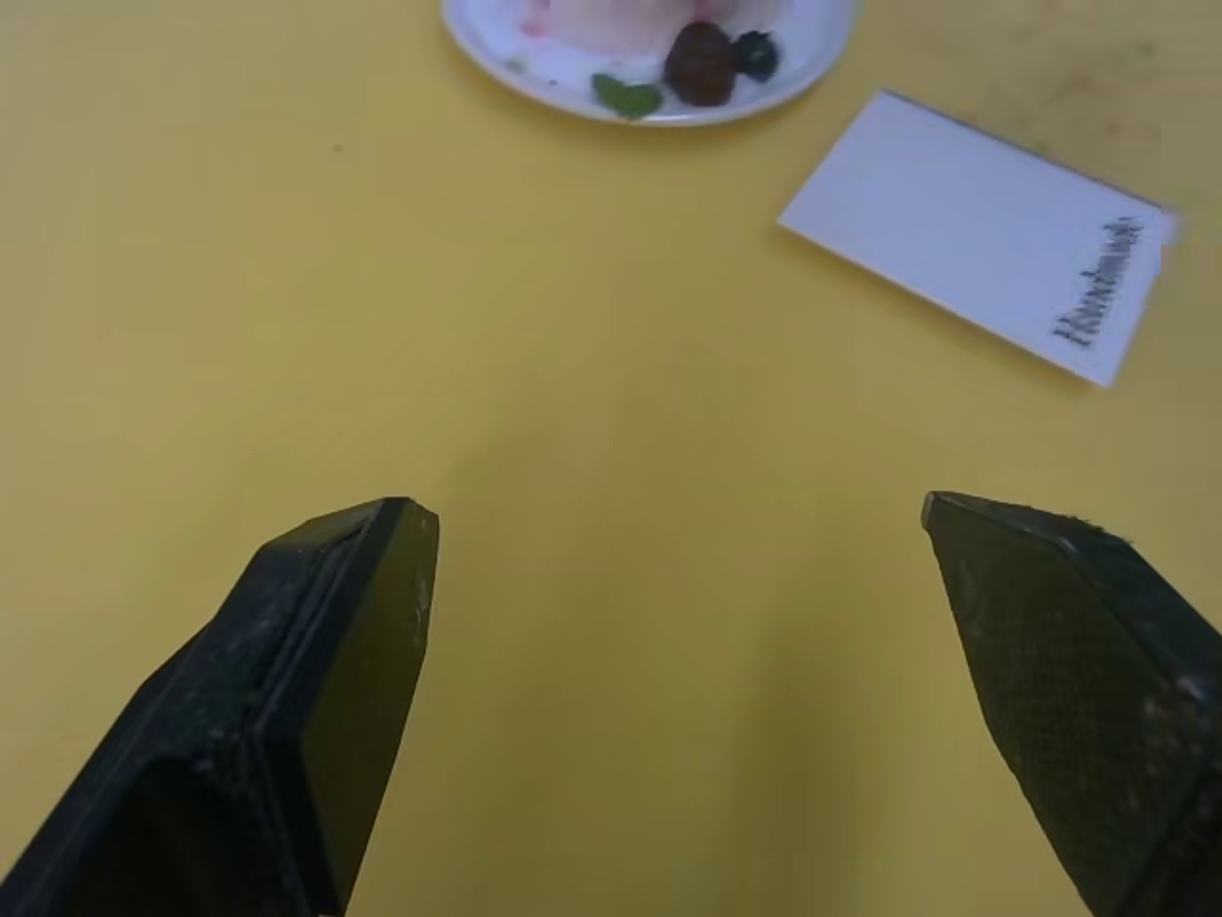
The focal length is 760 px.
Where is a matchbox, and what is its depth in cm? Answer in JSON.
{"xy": [974, 228], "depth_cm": 19.7}
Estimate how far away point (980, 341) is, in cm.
18.7
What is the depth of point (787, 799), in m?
0.13
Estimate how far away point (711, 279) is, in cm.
19.3
